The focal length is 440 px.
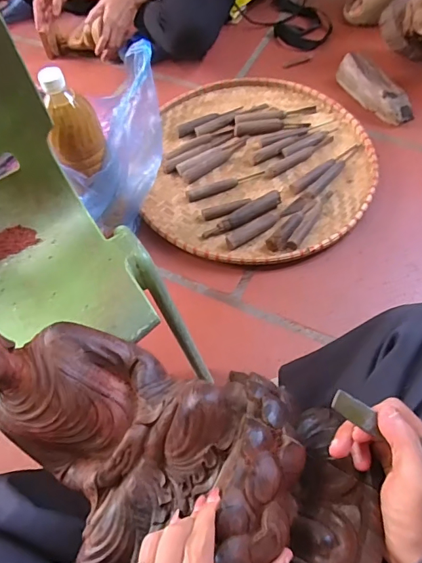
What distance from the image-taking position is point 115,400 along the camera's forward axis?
39.4 cm

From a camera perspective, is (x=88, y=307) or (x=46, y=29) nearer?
(x=88, y=307)

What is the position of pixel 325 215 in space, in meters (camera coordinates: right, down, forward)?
(0.216, -0.124, 0.847)

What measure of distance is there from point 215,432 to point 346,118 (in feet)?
2.655

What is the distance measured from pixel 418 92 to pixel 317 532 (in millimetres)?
996

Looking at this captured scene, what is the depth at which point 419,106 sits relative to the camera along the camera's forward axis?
3.243ft

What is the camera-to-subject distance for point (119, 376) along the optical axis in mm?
405

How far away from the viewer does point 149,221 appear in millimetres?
839

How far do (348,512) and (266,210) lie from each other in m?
0.606

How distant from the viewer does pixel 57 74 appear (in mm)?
606

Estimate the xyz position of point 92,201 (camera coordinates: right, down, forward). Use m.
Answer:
(-0.197, -0.132, 0.744)

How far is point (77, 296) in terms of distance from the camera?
508 mm

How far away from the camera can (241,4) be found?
115.5 centimetres

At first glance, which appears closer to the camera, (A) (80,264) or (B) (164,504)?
(B) (164,504)

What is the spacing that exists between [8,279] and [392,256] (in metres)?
0.640

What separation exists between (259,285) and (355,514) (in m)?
0.507

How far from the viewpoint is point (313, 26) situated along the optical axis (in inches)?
44.32

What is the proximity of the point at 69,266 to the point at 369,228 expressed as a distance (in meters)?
0.567

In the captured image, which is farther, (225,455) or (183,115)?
(183,115)

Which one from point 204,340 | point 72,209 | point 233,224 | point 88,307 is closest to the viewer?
point 88,307

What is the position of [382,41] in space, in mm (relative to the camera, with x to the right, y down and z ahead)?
(393, -550, 1046)

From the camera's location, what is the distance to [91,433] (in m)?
0.390

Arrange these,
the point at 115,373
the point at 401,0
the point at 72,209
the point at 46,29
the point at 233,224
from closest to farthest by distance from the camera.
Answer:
1. the point at 115,373
2. the point at 72,209
3. the point at 233,224
4. the point at 401,0
5. the point at 46,29
